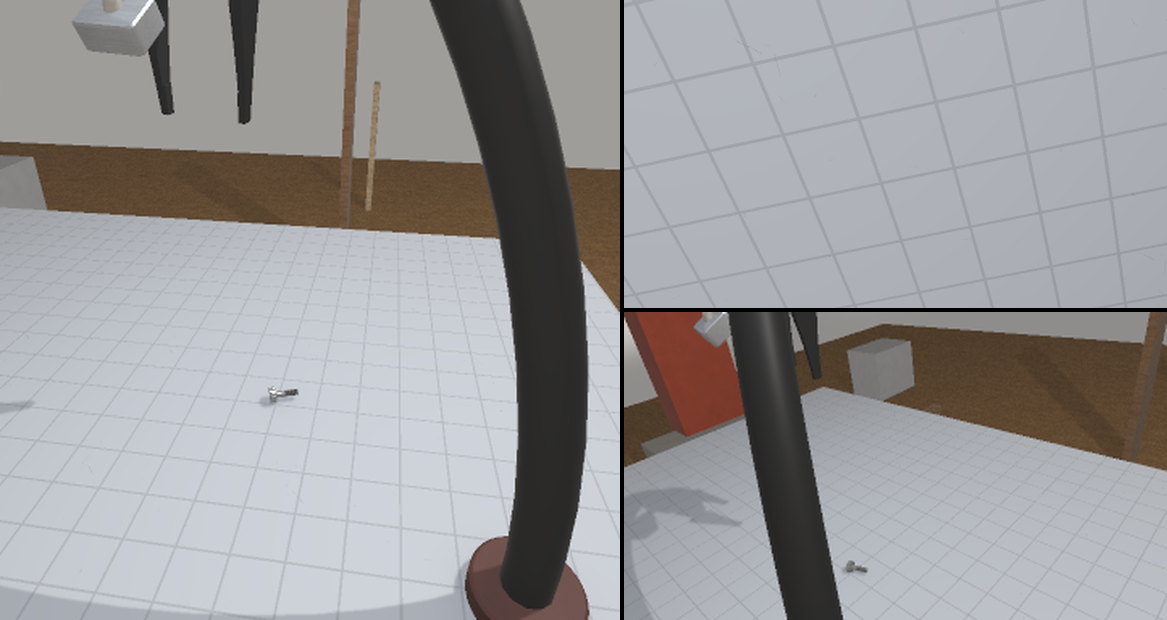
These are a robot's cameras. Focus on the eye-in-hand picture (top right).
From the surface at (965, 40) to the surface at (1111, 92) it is 9.7 cm.
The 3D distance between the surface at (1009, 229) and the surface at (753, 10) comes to 21.9 cm.
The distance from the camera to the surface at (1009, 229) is 48.0 cm.
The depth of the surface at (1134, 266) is 49.1 cm.
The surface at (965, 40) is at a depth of 41.0 cm.
